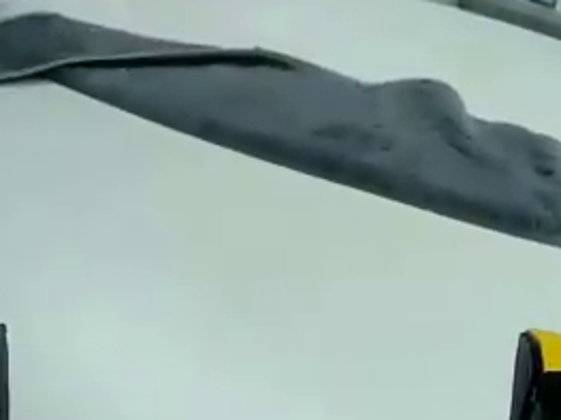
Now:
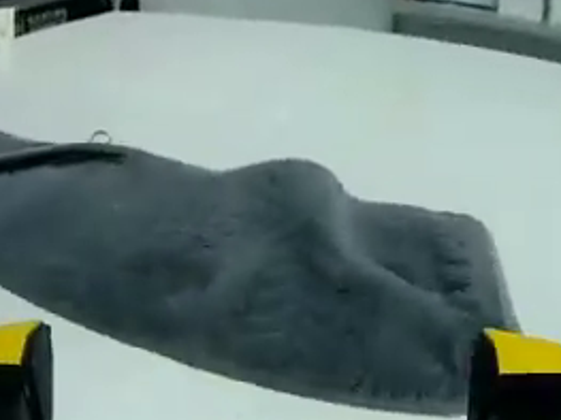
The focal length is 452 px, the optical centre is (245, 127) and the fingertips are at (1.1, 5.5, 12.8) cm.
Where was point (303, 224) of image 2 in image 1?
[445, 121]
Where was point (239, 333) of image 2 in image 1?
[417, 180]
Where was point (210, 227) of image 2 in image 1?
[375, 116]
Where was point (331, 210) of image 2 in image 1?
[462, 116]
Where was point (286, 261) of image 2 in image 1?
[437, 142]
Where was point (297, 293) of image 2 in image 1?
[449, 161]
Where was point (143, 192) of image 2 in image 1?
[315, 88]
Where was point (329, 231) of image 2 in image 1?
[464, 128]
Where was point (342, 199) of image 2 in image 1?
[466, 114]
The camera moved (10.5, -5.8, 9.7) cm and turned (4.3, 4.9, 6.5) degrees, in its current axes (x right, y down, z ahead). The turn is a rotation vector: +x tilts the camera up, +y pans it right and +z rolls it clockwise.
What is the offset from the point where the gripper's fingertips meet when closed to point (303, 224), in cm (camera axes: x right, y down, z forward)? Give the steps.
Match in image 1: (445, 121)
Lens distortion: too large to triangulate
Depth ≈ 28.3 cm
Right of the camera ≈ 3.7 cm
Down from the camera ≈ 6.3 cm
Offset = (right, down, depth) - fingertips = (3.7, 6.3, 28.3) - (1.1, 5.5, 12.8) = (2.6, 0.8, 15.5) cm
Between the fingers? no
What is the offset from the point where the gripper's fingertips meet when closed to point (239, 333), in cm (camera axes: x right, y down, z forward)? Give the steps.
Match in image 1: (417, 180)
Lens distortion: too large to triangulate
Depth ≈ 21.6 cm
Right of the camera ≈ -0.3 cm
Down from the camera ≈ 10.7 cm
Offset = (right, down, depth) - fingertips = (-0.3, 10.7, 21.6) - (1.1, 5.5, 12.8) = (-1.4, 5.2, 8.8) cm
Between the fingers? no
